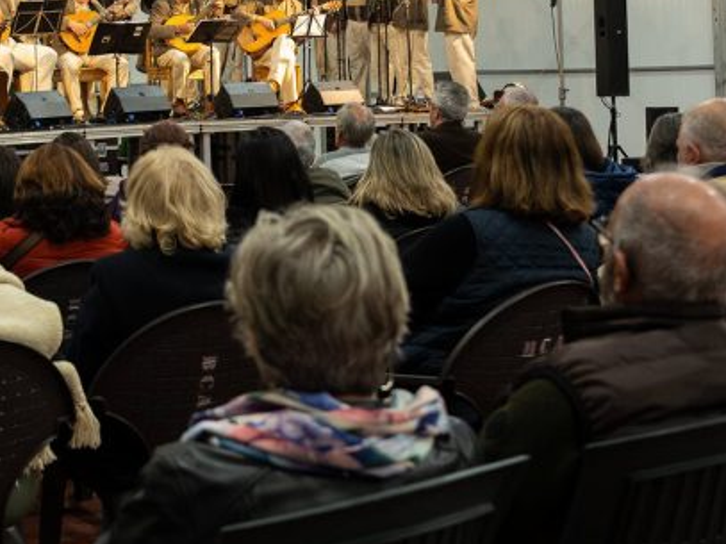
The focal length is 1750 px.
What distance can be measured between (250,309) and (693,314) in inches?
27.8

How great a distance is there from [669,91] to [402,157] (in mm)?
13506

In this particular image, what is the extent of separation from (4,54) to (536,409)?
38.0ft

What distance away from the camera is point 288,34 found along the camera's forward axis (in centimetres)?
1465

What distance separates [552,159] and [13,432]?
1369 millimetres

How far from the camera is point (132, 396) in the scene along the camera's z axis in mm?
3627

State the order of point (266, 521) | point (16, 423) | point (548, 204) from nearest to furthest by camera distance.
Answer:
point (266, 521), point (16, 423), point (548, 204)

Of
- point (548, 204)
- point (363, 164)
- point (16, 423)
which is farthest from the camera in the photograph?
point (363, 164)

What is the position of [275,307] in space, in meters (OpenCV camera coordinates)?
(-0.10, 0.04, 1.95)

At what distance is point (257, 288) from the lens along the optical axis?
6.44 ft

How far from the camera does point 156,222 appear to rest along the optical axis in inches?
148

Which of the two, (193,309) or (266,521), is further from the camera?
(193,309)

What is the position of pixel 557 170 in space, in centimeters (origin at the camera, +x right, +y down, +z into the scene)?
(43, -22, 386)

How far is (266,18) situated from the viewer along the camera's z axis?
14.6 m

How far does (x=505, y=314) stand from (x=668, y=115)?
3.77 metres

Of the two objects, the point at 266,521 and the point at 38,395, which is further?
the point at 38,395

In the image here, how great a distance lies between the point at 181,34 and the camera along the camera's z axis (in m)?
14.2

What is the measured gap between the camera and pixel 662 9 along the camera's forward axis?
17.7 meters

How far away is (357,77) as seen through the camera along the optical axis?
15699 mm

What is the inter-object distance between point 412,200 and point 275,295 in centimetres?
269

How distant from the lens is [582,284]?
3.70 metres

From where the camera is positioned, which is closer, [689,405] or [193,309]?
[689,405]

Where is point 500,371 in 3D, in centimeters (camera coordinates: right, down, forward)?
(29, 21, 372)
